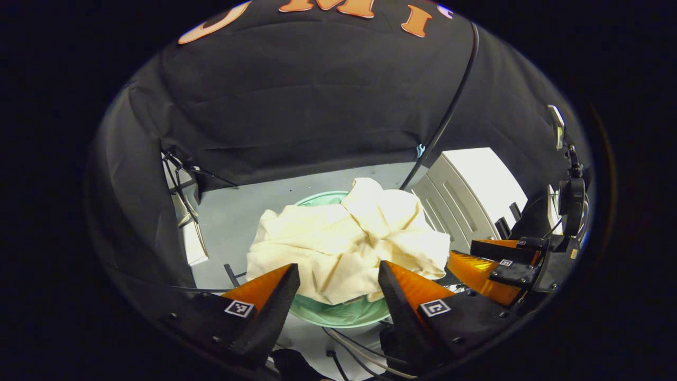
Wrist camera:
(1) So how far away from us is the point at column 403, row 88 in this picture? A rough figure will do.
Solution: 61 centimetres
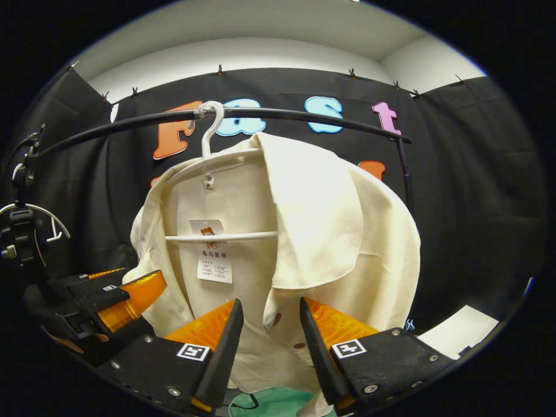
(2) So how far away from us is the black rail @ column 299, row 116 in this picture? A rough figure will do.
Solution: 26 centimetres
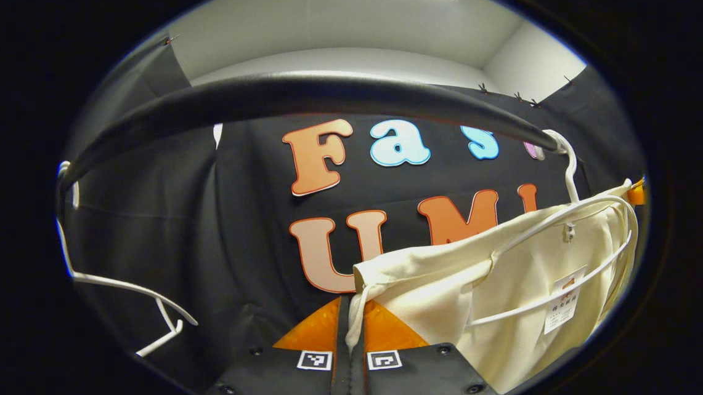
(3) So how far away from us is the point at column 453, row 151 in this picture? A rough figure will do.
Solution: 67 centimetres
